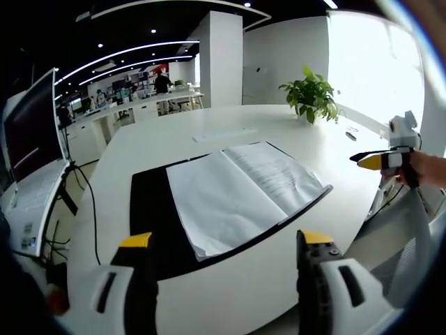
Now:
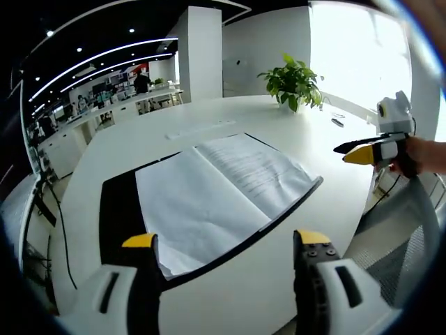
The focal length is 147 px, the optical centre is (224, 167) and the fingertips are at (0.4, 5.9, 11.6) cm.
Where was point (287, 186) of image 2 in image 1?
[302, 190]
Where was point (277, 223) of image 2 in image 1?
[292, 220]
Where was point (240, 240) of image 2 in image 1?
[263, 230]
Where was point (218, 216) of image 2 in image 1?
[245, 209]
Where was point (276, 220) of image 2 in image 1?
[291, 217]
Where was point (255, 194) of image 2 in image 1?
[275, 195]
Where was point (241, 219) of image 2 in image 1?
[264, 213]
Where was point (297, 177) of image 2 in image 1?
[311, 184]
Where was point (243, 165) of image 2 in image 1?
[266, 170]
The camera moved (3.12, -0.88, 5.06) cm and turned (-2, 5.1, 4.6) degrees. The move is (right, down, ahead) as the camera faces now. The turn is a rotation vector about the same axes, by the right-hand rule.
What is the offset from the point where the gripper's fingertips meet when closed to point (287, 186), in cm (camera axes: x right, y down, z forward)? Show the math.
In image 1: (302, 190)
Lens distortion: too large to triangulate
Depth ~ 27.7 cm
Right of the camera ~ 12.6 cm
Down from the camera ~ 3.8 cm
Offset = (right, down, depth) - fingertips = (12.6, 3.8, 27.7) - (0.4, 5.9, 11.6) = (12.2, -2.1, 16.1) cm
Between the fingers? no
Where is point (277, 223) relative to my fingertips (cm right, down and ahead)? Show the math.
In image 1: (292, 220)
Lens distortion: significant, but it mostly cancels in the depth
Corrected for the turn = (292, 220) rotated by (2, -5.1, -4.6) degrees = (280, 208)
Parallax in y = 208 - 223 = -15 px
Pixels from centre = 208 - 167 = 41 px
Depth = (focal length * move down - pixels from centre * move ahead) / parallax = (147 * (-0.88) - 41 * 5.06) / (-15) = (-129.36 - 207.46) / (-15) = -336.82 / (-15) = 22.5 cm
Right of the camera ~ 8.8 cm
Down from the camera ~ 9.5 cm
Offset = (right, down, depth) - fingertips = (8.8, 9.5, 22.5) - (0.4, 5.9, 11.6) = (8.4, 3.6, 10.9) cm
Between the fingers? no
